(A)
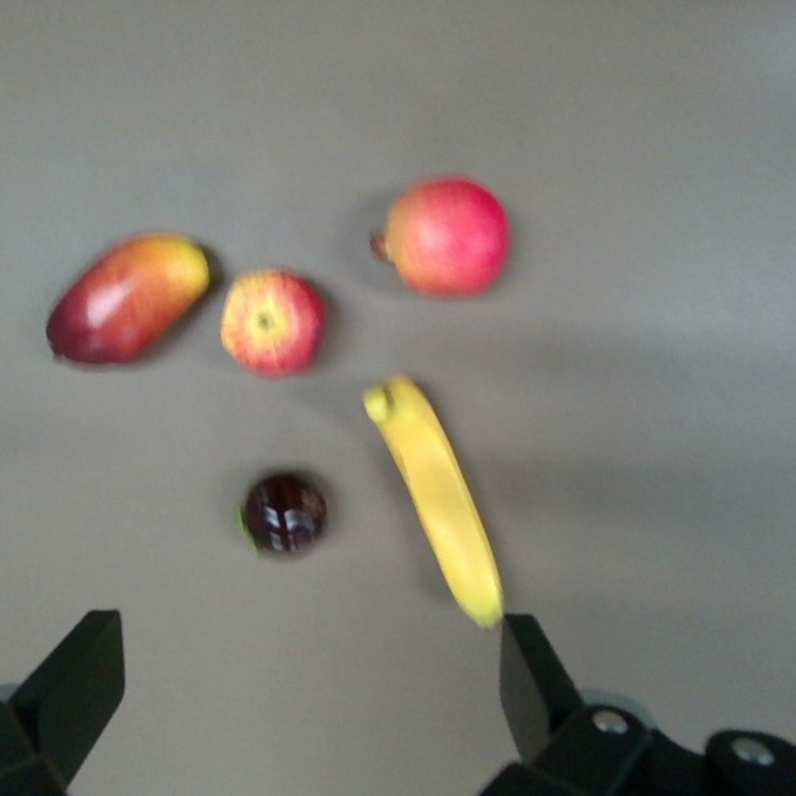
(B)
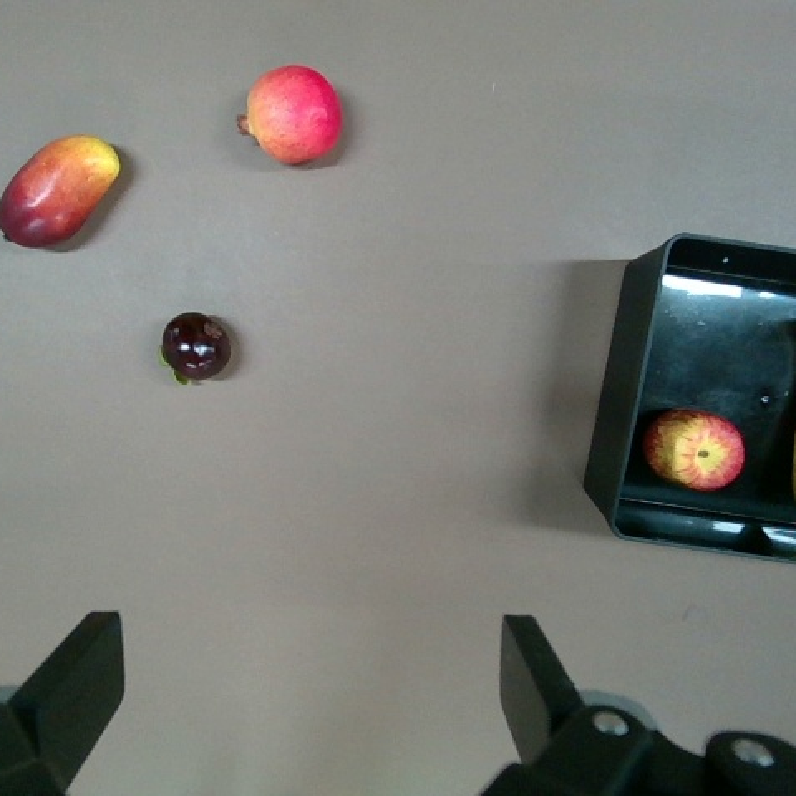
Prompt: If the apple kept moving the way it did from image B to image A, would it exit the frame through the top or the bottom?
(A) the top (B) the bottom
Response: (A) the top

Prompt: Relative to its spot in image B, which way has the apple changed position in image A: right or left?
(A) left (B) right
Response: (A) left

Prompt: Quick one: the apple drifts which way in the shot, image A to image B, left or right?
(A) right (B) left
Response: (A) right

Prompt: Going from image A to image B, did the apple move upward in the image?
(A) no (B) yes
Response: (A) no

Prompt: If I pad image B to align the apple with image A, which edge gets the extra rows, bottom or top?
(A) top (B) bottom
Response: (B) bottom

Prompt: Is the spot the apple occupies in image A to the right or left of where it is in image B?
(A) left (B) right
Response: (A) left

